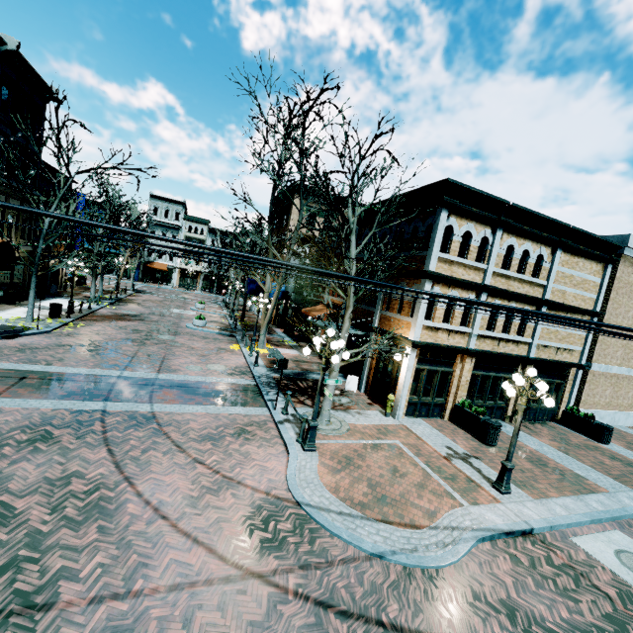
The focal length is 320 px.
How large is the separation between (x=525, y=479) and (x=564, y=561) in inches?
134

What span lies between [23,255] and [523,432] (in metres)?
31.5

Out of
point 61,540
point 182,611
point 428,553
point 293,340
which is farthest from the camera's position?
point 293,340

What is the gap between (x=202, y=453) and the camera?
848 centimetres

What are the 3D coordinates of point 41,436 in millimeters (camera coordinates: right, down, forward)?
(-6874, 2999, 7898)

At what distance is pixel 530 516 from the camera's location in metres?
8.23

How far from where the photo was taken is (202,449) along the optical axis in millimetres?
8664

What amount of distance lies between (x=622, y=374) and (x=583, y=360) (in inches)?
171

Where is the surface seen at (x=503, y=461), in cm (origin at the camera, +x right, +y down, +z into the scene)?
(544, 420, 918)

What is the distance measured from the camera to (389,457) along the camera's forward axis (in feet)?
32.6

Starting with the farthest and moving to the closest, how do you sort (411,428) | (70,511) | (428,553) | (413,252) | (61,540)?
(411,428) > (413,252) > (428,553) > (70,511) > (61,540)

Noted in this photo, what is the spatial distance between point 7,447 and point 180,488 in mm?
4157

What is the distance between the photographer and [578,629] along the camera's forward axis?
18.1 feet

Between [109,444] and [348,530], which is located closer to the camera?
[348,530]

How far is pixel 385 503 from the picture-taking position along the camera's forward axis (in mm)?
7828

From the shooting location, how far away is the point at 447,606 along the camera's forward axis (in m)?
5.47

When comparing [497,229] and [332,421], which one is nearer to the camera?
[332,421]

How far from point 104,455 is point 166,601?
423 centimetres

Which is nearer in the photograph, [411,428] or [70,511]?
[70,511]

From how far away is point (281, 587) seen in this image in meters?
5.27

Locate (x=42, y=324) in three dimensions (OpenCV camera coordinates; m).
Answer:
(-14.65, 0.45, 16.89)

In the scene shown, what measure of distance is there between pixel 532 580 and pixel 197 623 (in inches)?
252

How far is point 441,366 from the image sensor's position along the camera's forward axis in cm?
1397
